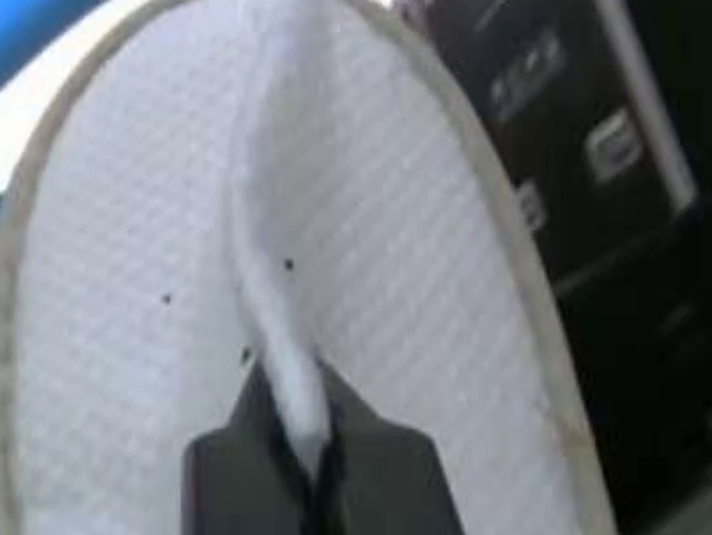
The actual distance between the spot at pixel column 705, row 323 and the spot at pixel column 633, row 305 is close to 0.2 meters.
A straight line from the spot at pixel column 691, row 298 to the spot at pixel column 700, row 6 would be 0.6 meters long.
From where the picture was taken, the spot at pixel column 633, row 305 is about 2.0 meters away.
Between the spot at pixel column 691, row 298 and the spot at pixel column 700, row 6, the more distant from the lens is the spot at pixel column 700, row 6.
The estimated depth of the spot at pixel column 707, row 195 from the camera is 2.3 meters.
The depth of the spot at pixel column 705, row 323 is 2.1 meters.
